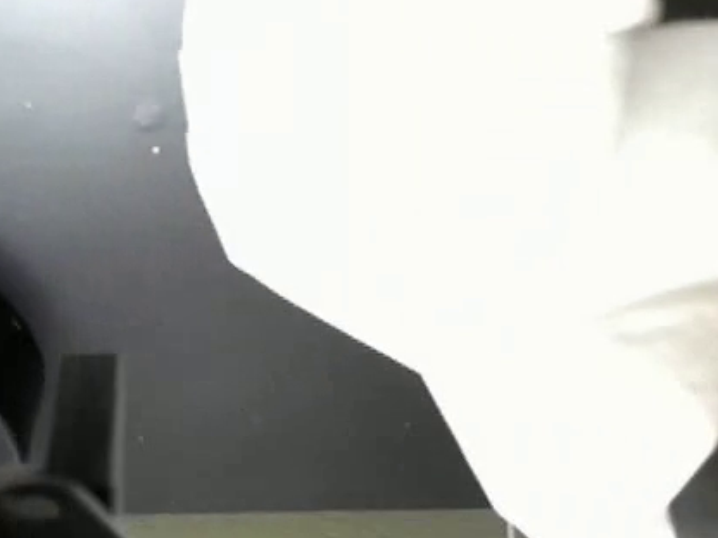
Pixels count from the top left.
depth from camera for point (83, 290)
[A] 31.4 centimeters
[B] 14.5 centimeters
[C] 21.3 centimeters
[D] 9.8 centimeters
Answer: [A]
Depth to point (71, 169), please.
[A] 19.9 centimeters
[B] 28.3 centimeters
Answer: [B]
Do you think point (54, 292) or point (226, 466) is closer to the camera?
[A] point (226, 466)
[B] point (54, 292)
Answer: [B]
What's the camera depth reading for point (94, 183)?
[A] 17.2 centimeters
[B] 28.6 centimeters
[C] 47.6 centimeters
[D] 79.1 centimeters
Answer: [B]
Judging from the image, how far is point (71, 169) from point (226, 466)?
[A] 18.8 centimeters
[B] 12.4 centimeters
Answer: [B]
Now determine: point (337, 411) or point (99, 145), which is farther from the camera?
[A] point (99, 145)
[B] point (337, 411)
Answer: [B]
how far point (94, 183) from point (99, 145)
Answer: 1.2 centimeters
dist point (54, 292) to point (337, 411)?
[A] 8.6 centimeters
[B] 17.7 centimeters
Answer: [A]
